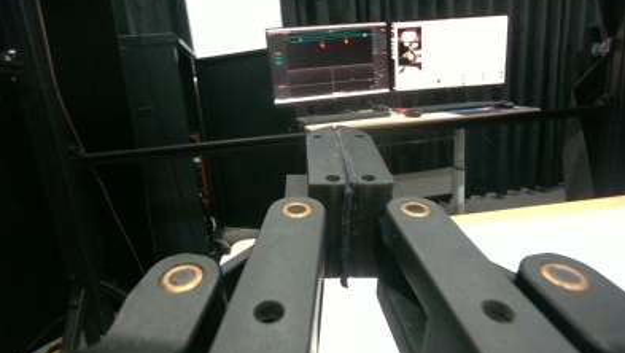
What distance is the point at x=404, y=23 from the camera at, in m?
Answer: Roughly 1.821 m from the viewpoint.
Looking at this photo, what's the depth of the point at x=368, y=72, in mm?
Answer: Maybe 1857 mm.
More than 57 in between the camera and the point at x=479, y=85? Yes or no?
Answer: yes
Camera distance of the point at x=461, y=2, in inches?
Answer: Looks like 91.6 in.
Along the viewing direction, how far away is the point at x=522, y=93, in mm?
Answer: I'd say 2546 mm.
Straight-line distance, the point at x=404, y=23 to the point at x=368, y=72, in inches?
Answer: It comes to 12.6 in.
